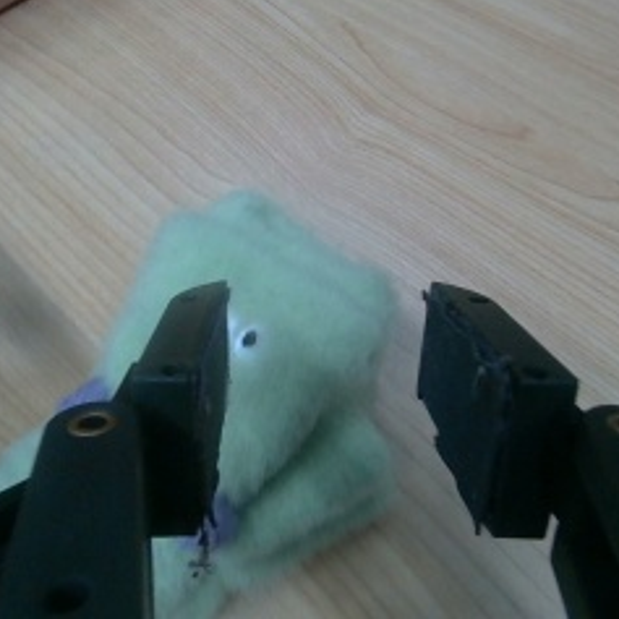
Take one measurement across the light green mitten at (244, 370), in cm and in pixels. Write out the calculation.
Actual size ≈ 10.0 cm
Opposite edges: (186, 211), (311, 552)
Apparent size = √((311 − 186)² + (552 − 211)²) = 363 px
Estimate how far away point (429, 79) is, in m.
0.24
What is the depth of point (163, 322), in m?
0.09
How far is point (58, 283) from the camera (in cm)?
20.4
